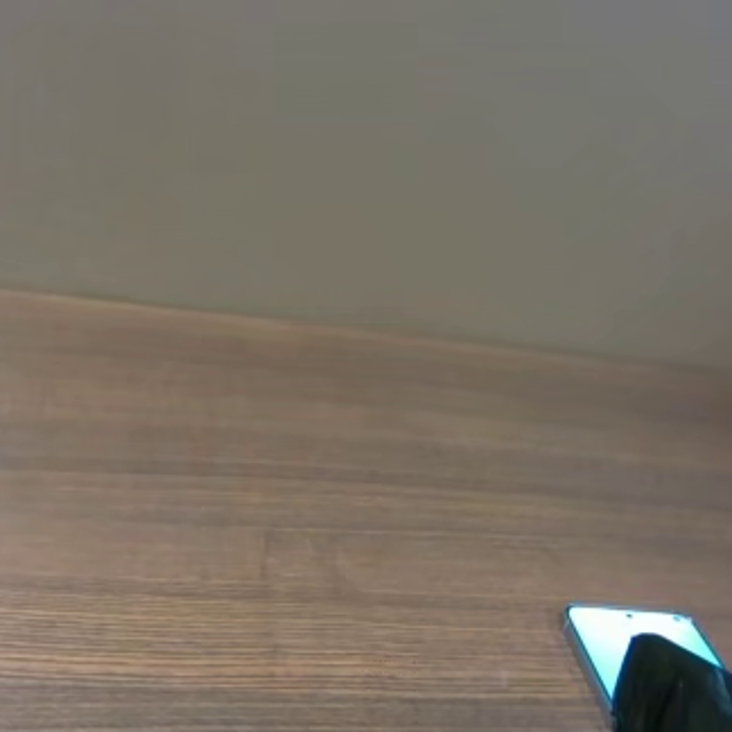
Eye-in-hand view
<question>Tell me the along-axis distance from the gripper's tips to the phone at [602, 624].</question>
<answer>About 20.4 centimeters.</answer>
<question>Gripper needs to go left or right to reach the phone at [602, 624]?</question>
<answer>Right, no doubt.</answer>
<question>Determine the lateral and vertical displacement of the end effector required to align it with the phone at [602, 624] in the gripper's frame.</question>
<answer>Move the gripper 16.0 centimeters right and 18.0 centimeters down.</answer>
